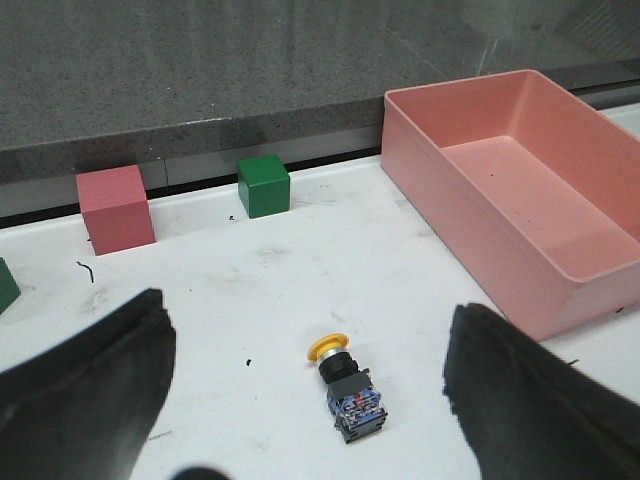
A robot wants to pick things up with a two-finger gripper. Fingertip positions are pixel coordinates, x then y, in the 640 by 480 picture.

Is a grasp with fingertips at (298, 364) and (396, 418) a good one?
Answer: Yes

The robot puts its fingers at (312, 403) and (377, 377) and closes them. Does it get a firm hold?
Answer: Yes

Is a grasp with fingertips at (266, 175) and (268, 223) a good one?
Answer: No

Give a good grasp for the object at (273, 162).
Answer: [[233, 196], [291, 184]]

